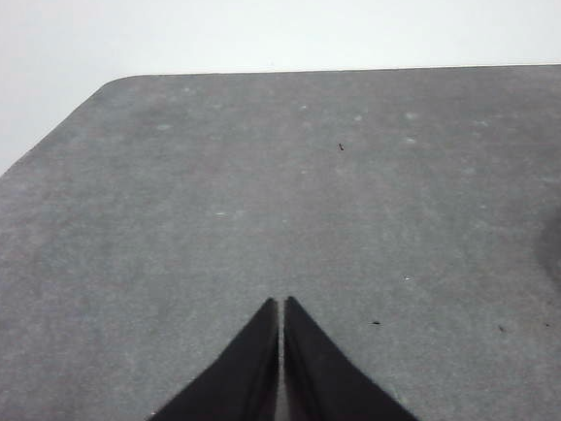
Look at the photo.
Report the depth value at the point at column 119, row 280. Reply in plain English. 30.8 cm or so.
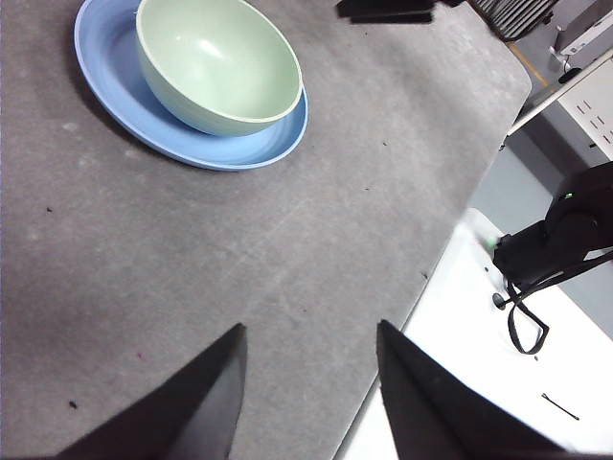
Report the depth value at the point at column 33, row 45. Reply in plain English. 32.8 cm or so.
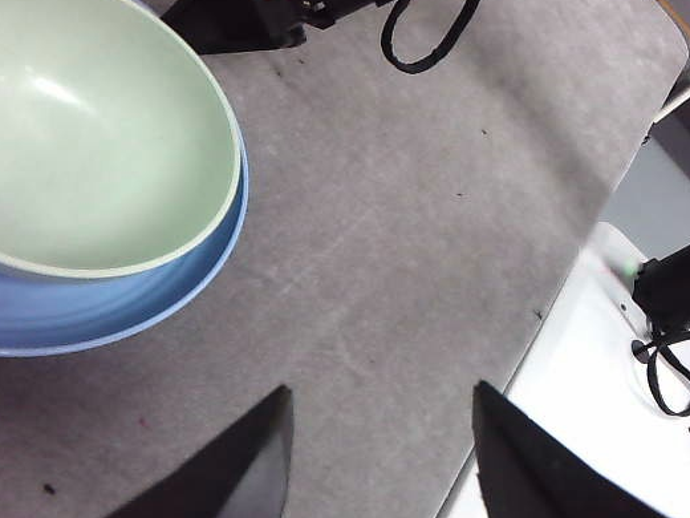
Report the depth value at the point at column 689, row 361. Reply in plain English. 50.2 cm or so.
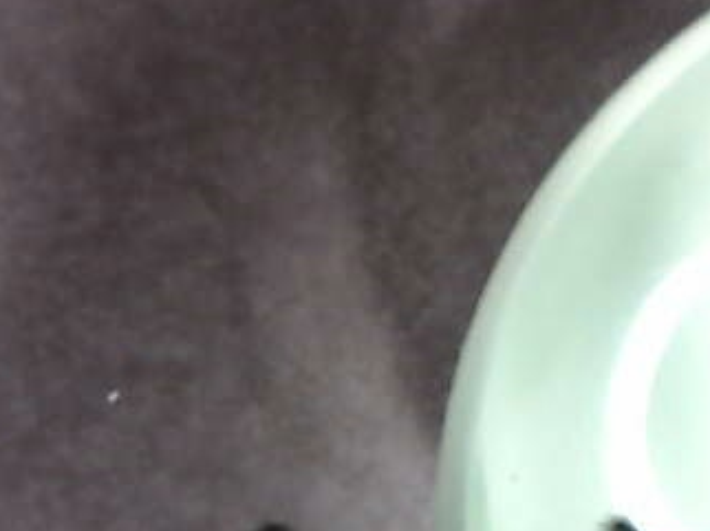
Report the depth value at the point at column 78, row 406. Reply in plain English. 16.2 cm or so.
